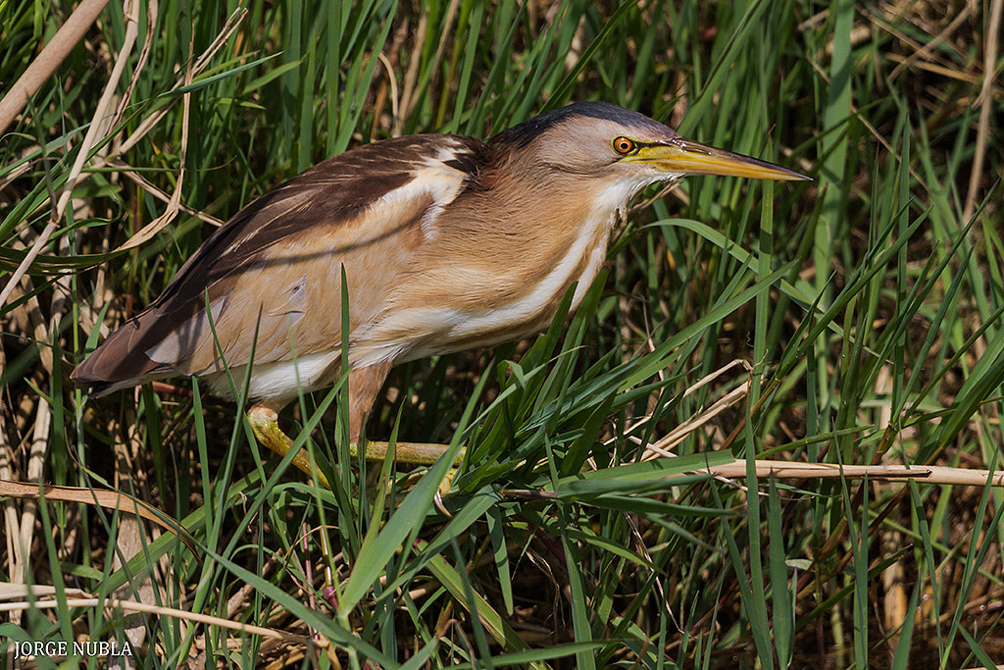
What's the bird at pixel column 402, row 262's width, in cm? To fit around the bird at pixel column 402, row 262, the fingers should spread 10.5 cm.
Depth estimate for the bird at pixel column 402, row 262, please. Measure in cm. The depth of the bird at pixel column 402, row 262 is 50.0 cm.
